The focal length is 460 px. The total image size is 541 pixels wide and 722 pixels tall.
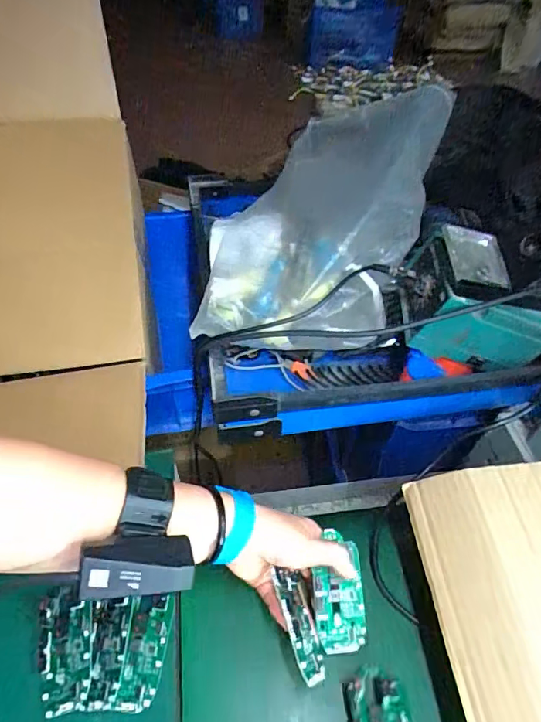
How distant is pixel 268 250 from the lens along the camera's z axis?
54.4cm

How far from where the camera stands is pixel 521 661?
33.9 cm

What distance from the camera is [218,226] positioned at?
0.59 meters

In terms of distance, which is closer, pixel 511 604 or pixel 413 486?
pixel 511 604

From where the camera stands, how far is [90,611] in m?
0.41

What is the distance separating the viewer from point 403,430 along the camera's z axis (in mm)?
648

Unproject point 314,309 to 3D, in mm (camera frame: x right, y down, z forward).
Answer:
(47, -56, 498)

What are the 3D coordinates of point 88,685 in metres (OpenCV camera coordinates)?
(-0.148, 0.263, 0.372)

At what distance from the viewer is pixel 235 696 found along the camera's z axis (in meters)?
0.43

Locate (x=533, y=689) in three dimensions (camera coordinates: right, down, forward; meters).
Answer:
(0.188, 0.235, 0.328)

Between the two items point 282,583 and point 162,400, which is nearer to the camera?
point 282,583

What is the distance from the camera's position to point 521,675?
0.34 metres

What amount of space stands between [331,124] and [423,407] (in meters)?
0.38

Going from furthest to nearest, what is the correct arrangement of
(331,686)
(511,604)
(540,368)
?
(540,368) > (331,686) > (511,604)

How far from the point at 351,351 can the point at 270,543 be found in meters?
0.28

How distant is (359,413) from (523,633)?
0.793 ft

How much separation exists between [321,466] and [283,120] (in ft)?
2.02

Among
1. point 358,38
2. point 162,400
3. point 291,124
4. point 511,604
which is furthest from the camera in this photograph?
point 358,38

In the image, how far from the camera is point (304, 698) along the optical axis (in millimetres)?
414

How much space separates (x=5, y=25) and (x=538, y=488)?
2.089ft

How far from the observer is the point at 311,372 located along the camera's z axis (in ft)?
1.88

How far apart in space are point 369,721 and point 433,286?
0.40 metres

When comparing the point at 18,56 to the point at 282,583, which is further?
the point at 18,56
